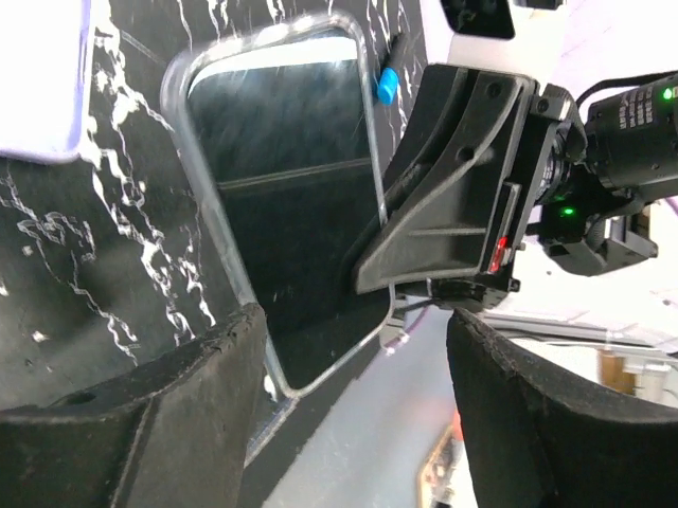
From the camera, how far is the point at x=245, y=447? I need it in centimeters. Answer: 12.7 cm.
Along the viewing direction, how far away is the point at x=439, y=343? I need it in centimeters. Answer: 73.1 cm.
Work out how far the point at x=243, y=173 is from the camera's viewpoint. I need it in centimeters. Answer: 15.2 cm.
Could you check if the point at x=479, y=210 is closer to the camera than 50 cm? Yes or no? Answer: Yes.
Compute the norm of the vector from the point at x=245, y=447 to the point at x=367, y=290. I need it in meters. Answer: 0.098 m.
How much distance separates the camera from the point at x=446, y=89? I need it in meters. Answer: 0.226 m.
